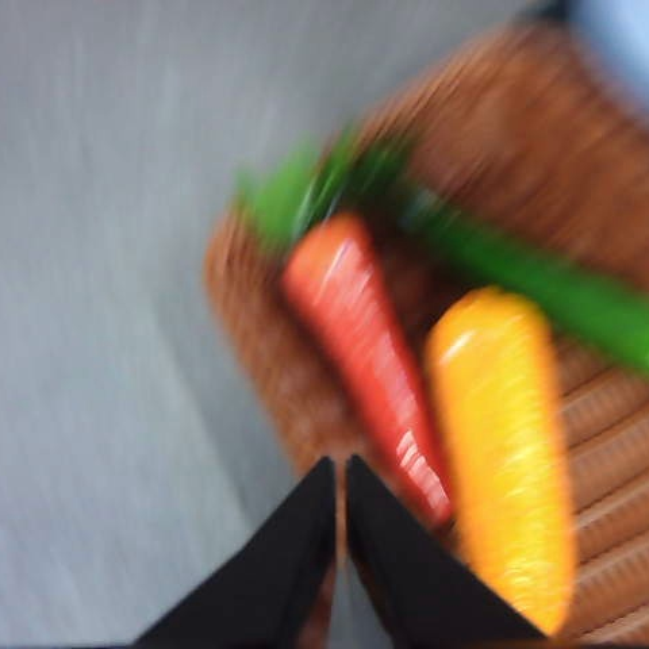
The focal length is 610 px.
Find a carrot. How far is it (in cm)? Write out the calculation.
Position in the image: (365, 357)
Edges: (314, 230), (428, 520)
Size in pixels = √((428 − 314)² + (520 − 230)²) = 312 px
Physical size ≈ 13.9 cm
Depth = focal length × physical size ÷ size in pixels = 610 × 13.9 ÷ 312 = 27.2 cm
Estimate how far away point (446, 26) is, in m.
0.358
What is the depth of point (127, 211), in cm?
40.2
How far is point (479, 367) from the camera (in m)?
0.249
